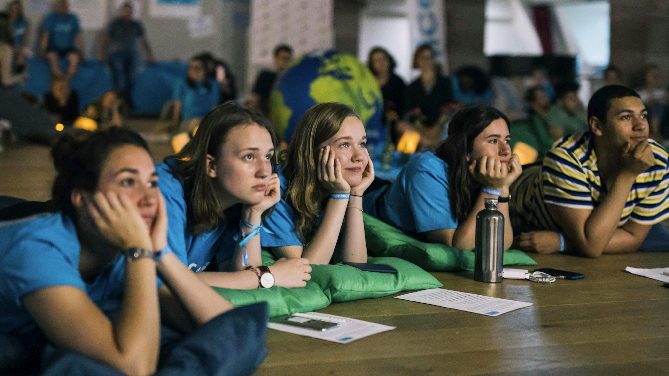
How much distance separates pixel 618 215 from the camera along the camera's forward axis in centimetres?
349

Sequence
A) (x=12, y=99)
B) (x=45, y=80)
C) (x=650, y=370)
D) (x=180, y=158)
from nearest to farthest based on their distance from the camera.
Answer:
1. (x=650, y=370)
2. (x=180, y=158)
3. (x=12, y=99)
4. (x=45, y=80)

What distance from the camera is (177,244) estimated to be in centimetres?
224

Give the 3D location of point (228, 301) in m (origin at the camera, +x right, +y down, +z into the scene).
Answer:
(-0.29, 0.31, 2.08)

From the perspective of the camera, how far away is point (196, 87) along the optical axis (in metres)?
10.5

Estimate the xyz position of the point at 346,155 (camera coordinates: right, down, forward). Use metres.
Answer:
(0.05, -0.12, 2.87)

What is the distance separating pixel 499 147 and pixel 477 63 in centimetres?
1028

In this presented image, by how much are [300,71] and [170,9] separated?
874 cm

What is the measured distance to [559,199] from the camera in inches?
143

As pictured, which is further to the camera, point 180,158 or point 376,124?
point 376,124

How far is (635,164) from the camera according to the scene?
3377mm

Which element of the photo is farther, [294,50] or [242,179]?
[294,50]

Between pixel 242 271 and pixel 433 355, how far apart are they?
723 mm

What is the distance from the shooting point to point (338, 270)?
2.74 m

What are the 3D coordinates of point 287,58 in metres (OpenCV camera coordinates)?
(-0.62, -1.71, 9.94)

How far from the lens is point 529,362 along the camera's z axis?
2.12 meters

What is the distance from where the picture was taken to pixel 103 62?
45.5 feet

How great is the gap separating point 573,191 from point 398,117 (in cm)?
446

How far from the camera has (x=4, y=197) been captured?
3.48m

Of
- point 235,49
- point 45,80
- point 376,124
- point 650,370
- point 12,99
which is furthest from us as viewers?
point 235,49

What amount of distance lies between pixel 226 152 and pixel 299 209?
1.82ft

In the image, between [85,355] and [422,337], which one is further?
[422,337]

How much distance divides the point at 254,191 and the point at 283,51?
7.83 meters
